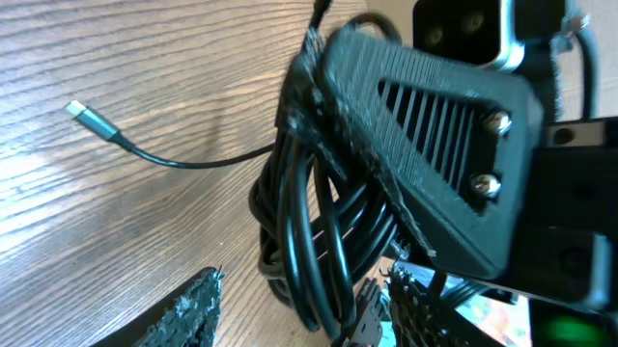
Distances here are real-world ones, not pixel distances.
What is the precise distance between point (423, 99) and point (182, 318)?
0.080 meters

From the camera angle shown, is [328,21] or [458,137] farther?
[328,21]

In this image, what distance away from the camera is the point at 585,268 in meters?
0.080

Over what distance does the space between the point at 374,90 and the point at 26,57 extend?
256mm

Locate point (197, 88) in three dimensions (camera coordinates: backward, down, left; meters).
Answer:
(-0.320, -0.088, 0.115)

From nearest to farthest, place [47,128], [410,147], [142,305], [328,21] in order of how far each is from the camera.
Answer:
[410,147] → [47,128] → [142,305] → [328,21]

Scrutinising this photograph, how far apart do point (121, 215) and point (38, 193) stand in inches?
2.14

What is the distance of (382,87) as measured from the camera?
78 millimetres

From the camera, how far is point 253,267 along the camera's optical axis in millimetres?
346

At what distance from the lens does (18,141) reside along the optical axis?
0.202 metres

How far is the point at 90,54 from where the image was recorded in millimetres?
243

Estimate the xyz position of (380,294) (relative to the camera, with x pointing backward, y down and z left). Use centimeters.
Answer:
(-53.5, 20.6, -12.1)

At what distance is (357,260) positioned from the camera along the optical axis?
95 mm

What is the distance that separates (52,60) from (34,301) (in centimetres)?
16.5

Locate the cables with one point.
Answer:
(309,240)

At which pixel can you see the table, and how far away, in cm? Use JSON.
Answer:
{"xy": [145, 58], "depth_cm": 27.9}

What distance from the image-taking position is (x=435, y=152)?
0.088 meters

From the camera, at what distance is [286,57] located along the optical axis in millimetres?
449

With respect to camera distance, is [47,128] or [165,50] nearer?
[47,128]
